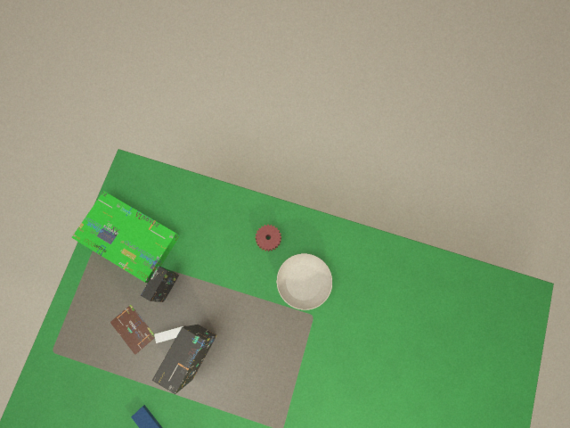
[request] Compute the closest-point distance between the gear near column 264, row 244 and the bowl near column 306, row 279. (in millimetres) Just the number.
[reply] 36
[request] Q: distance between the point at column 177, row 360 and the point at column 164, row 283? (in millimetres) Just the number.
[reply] 161
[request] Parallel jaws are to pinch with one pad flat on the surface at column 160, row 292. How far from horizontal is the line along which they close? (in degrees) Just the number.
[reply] 0
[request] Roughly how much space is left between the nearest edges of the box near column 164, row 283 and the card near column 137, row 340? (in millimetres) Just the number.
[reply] 47
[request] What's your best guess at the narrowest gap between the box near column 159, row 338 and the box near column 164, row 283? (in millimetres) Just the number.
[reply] 57
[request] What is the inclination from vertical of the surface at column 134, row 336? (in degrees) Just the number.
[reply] 90
